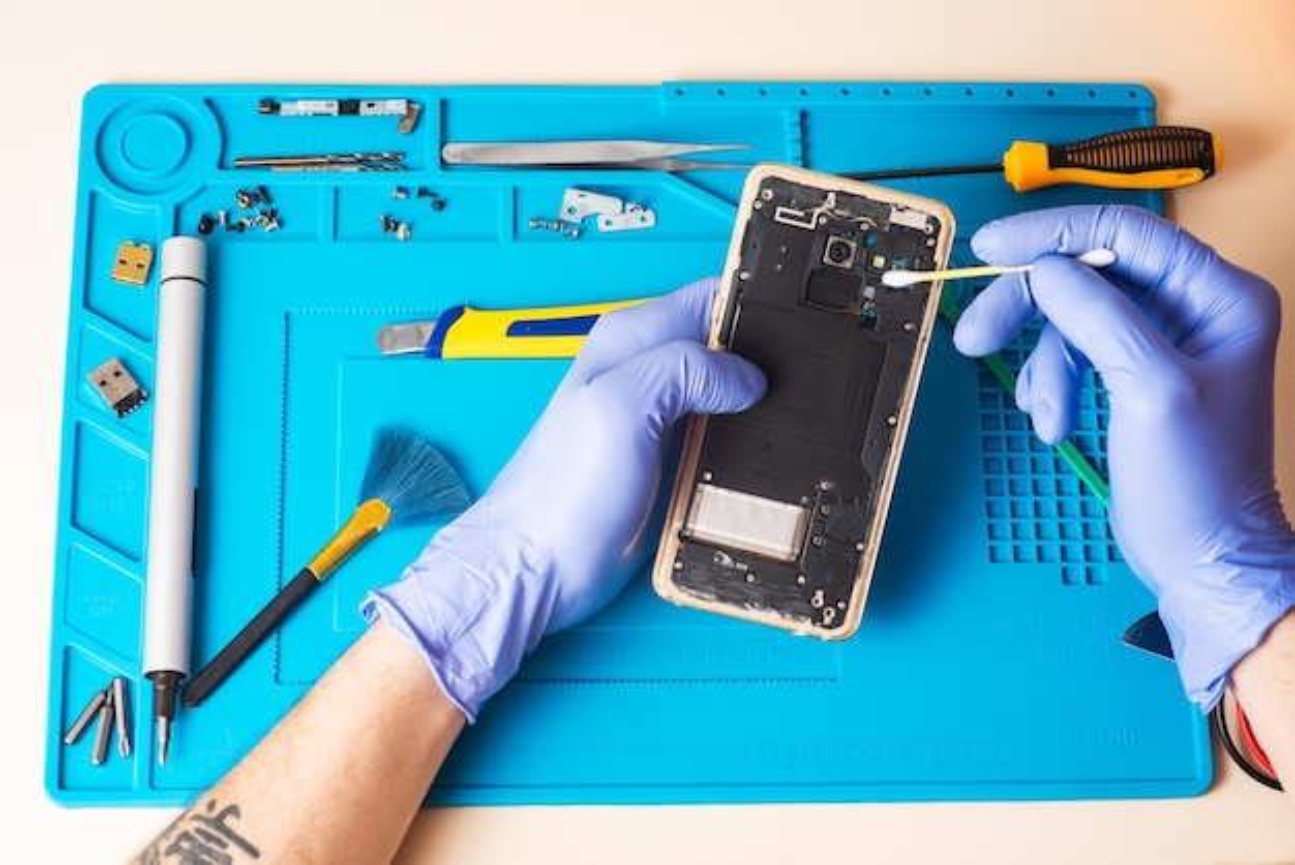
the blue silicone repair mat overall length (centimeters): 42.3
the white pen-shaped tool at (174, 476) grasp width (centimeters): 1.7
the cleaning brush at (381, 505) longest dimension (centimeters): 13.4
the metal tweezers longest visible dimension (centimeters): 12.0
